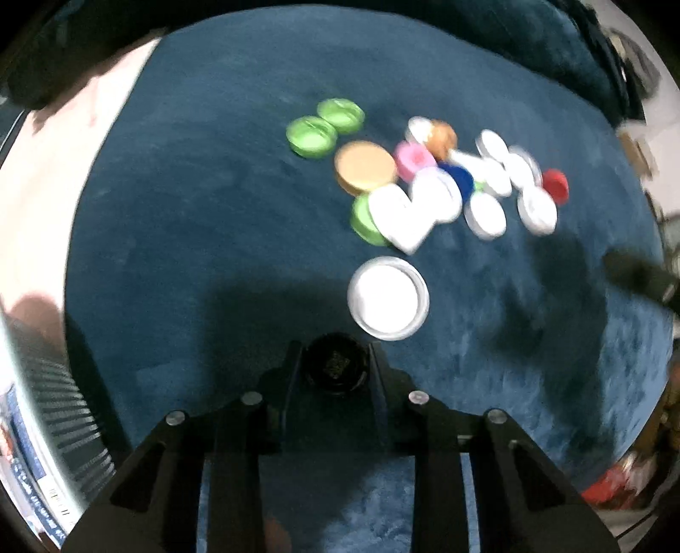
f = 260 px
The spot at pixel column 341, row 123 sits 16 centimetres from the camera.
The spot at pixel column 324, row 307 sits 14 centimetres from the camera.
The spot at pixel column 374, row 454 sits 13 centimetres from the camera.
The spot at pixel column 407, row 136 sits 17 centimetres from the camera.
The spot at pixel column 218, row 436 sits 6 centimetres from the camera.
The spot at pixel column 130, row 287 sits 13 centimetres from the camera.
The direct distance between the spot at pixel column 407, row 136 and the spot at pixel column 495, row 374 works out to 18 centimetres.
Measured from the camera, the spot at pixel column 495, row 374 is 14 centimetres away.
